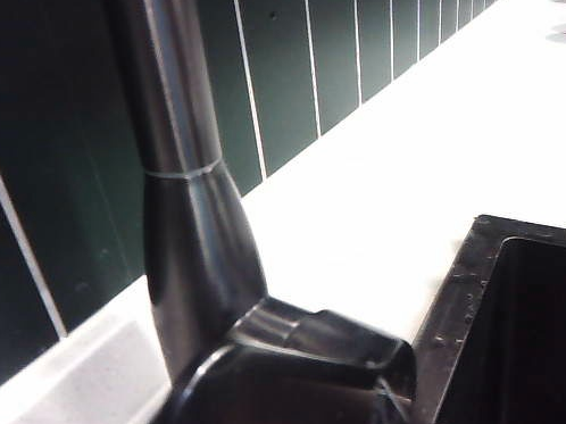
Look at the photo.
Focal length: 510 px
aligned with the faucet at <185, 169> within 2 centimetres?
Nope

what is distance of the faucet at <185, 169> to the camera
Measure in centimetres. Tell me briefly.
Close to 15.9 centimetres.

